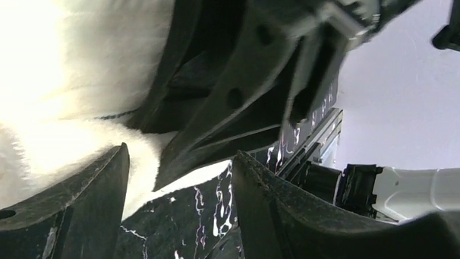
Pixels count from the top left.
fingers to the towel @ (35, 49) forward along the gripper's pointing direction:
30mm
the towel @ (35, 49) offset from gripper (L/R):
left by 62mm
